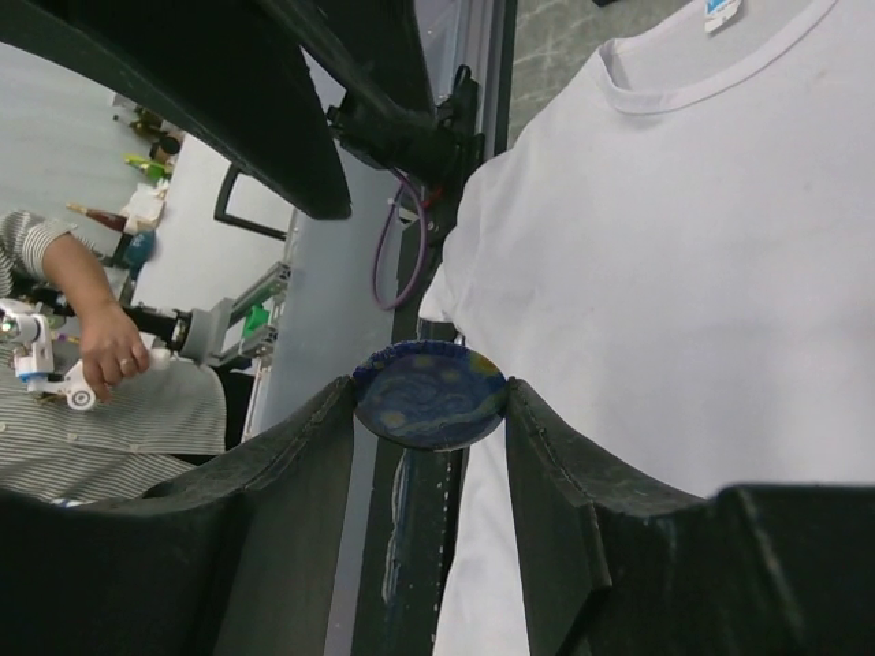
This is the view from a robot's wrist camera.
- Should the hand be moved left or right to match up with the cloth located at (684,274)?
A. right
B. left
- A
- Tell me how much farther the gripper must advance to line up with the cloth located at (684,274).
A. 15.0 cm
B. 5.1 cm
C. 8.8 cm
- A
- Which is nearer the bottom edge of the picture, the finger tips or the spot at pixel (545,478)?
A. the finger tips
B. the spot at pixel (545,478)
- B
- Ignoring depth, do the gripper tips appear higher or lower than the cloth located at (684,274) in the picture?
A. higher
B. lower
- B
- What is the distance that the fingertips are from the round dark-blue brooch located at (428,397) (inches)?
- 0.3 in
